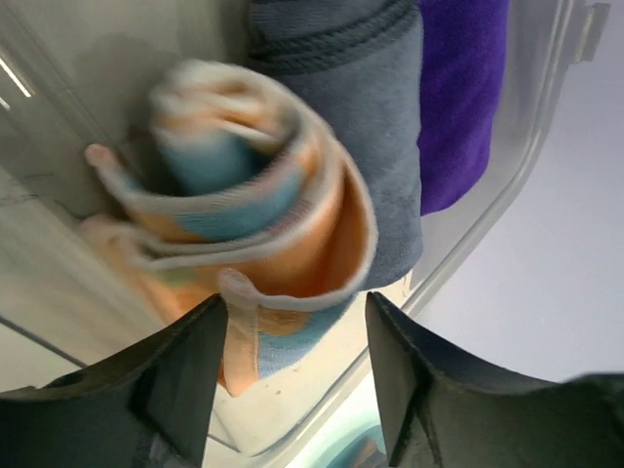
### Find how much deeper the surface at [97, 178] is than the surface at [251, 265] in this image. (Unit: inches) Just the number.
1.1

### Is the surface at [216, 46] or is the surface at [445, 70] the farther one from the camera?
surface at [445, 70]

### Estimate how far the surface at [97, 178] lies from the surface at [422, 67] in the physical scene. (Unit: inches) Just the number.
6.5

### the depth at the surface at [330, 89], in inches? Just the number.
5.8

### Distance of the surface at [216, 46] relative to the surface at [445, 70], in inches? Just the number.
4.7

